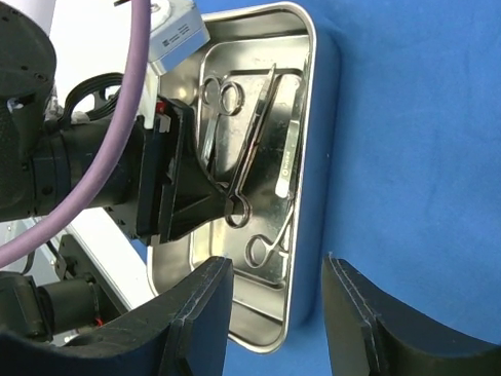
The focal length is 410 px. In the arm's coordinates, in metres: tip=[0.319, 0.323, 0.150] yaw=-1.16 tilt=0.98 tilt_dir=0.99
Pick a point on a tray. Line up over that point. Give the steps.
Tray: at (257, 38)
Where the gripper would land: (407, 223)
Gap right in the image: about -0.125 m
Gap up in the image: about 0.136 m
Image right, in the arm's axes = (cos(yaw), sin(yaw)) = (cos(-1.16), sin(-1.16)) = (0.399, -0.917)
Image up, in the arm's axes = (-sin(yaw), cos(yaw)) = (0.917, 0.399)
Move = gap right * image right + gap up * image up = -0.125 * (0.399, -0.917) + 0.136 * (0.917, 0.399) = (0.075, 0.169) m
Target = tip + move = (0.319, 0.323) + (0.075, 0.169) = (0.394, 0.492) m
Length of the move = sqrt(0.075^2 + 0.169^2) = 0.185 m
Lined up already (within 0.02 m)? 0.185 >= 0.02, so no
